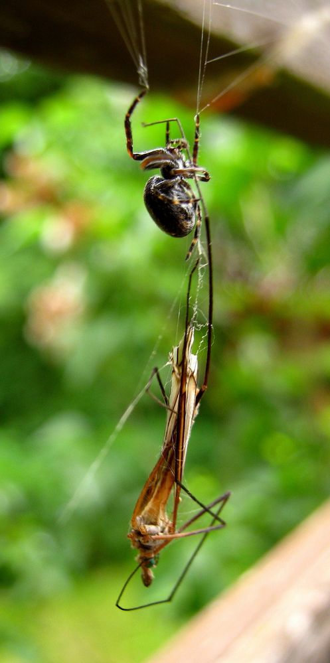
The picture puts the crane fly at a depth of 9.9cm.
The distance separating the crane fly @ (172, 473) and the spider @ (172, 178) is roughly 3.2cm.
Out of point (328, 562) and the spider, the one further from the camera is point (328, 562).
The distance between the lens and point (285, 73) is 12.9cm.
